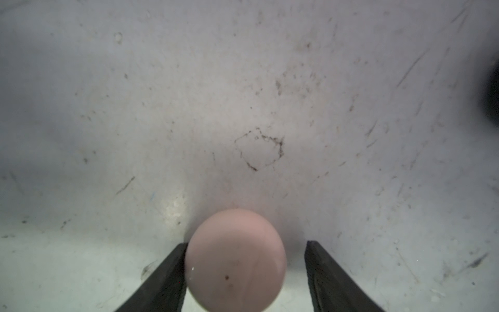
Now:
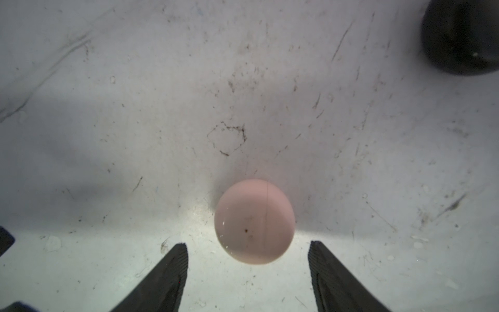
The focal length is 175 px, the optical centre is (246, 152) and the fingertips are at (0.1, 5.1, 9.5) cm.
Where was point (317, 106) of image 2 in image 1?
[370, 134]
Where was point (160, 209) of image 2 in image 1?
[152, 223]
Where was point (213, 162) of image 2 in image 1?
[236, 175]
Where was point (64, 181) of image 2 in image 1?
[11, 161]
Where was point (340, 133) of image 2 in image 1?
[387, 169]
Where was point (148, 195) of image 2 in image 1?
[137, 203]
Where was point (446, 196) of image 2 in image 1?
[471, 252]
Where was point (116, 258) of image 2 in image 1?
[72, 280]
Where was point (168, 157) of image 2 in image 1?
[176, 158]
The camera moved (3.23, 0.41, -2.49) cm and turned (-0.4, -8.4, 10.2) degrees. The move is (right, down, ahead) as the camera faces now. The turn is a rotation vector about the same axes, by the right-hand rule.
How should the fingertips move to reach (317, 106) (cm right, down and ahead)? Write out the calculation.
Same point in image 1: (370, 134)
Lens distortion: small
Without the rotation = (370, 134) rotated by (0.4, 8.4, -10.2) degrees = (407, 103)
Shift in x = 407 - 317 = 90 px
Pixels from centre = 407 - 246 = 161 px
Depth = (focal length · move right - pixels from centre · move ahead) / shift = (175 · 3.23 - 161 · (-2.49)) / 90 = (565.25 - (-400.89)) / 90 = 966.14 / 90 = 10.7 cm
Right of the camera ≈ 4.4 cm
Down from the camera ≈ -2.6 cm
From the fingertips = (right, down, depth) - fingertips = (4.4, -2.6, 10.7) - (0.1, 5.1, 9.5) = (4.3, -7.7, 1.2) cm
Is that point where the fingertips would close? no
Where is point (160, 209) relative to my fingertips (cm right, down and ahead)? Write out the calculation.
Same point in image 1: (152, 223)
Lens distortion: small
Without the rotation = (152, 223) rotated by (0.4, 8.4, -10.2) degrees = (196, 230)
Shift in x = 196 - 160 = 36 px
Pixels from centre = 196 - 246 = -50 px
Depth = (focal length · move right - pixels from centre · move ahead) / shift = (175 · 3.23 - (-50) · (-2.49)) / 36 = (565.25 - 124.5) / 36 = 440.75 / 36 = 12.2 cm
Right of the camera ≈ -6.0 cm
Down from the camera ≈ 3.7 cm
From the fingertips = (right, down, depth) - fingertips = (-6.0, 3.7, 12.2) - (0.1, 5.1, 9.5) = (-6.1, -1.4, 2.7) cm
Is that point where the fingertips would close? no
